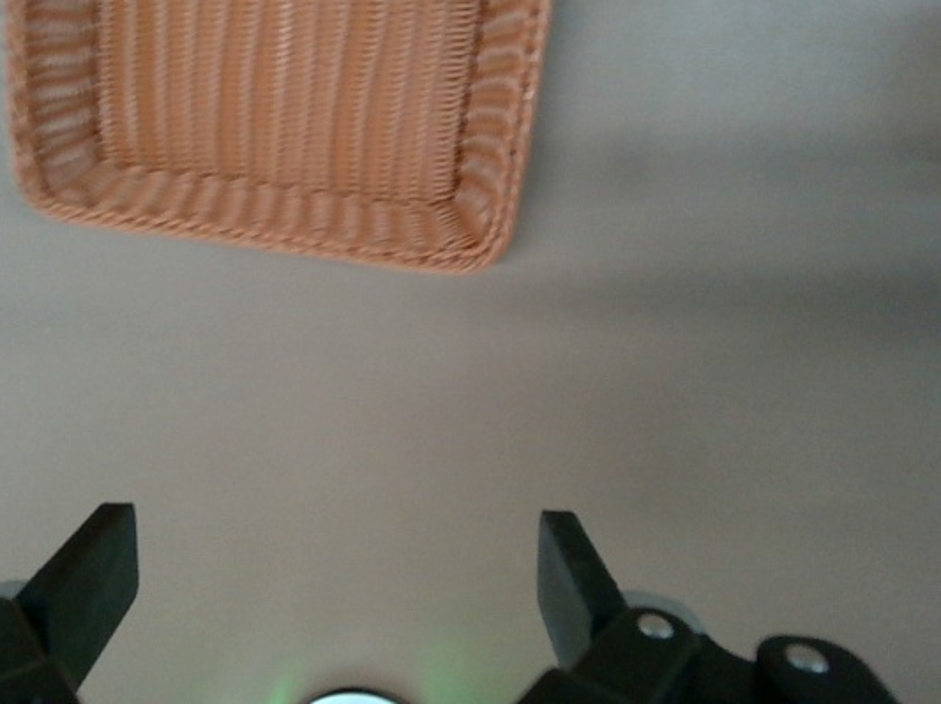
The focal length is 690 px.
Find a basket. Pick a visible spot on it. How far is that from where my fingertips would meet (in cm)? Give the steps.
Where the fingertips would meet: pixel (338, 546), depth ≈ 16.4 cm
Basket: pixel (272, 52), depth ≈ 48.7 cm
Ahead = object depth - fingertip depth = 48.7 - 16.4 = 32.3 cm
Right of the fingertips ≈ -6.7 cm
Down from the fingertips ≈ -23.1 cm
Straight-line distance = sqrt(ahead^2 + right^2 + down^2) = sqrt(32.3^2 + (-6.7)^2 + (-23.1)^2) = 40.3 cm
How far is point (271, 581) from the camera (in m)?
0.603
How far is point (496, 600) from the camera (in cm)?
59.8
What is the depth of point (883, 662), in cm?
59.7
